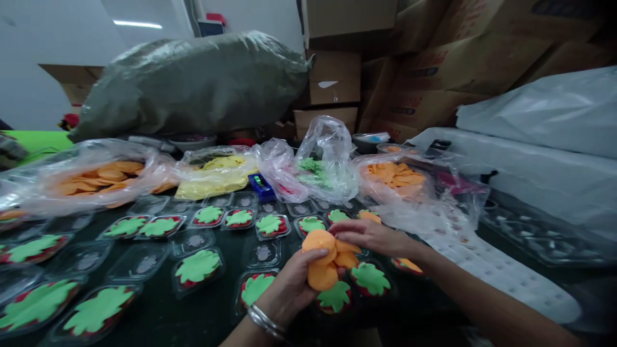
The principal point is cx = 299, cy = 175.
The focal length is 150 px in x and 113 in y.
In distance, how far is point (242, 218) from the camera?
1.406ft

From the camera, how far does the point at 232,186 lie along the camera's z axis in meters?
0.579

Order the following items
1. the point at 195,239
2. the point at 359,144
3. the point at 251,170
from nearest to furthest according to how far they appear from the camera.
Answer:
the point at 195,239 → the point at 251,170 → the point at 359,144

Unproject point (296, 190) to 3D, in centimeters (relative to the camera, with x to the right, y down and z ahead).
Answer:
(-1.1, 6.4, 50.1)

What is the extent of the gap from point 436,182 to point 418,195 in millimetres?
145

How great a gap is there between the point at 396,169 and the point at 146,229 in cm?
95.7

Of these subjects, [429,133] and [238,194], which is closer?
[238,194]

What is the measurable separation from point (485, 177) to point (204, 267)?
3.388ft

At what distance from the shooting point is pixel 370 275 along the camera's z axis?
31.0 centimetres

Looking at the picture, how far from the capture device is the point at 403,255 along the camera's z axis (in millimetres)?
213

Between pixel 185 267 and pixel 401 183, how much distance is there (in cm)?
75.0

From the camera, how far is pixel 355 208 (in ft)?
1.731

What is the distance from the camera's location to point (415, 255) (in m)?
0.210

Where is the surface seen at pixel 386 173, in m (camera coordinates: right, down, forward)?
(0.371, -0.012, 0.658)

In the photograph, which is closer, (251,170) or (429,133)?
(251,170)

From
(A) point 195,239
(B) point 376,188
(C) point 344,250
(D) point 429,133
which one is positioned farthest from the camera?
(D) point 429,133

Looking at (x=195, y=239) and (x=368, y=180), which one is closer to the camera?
(x=195, y=239)

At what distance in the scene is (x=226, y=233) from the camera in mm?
404

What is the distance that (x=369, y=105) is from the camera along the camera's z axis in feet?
4.058

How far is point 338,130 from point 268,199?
1.356 feet

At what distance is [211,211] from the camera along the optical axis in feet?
1.488

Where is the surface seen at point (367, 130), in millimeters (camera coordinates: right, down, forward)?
(571, -502, 1293)

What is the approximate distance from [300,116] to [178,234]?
3.848ft
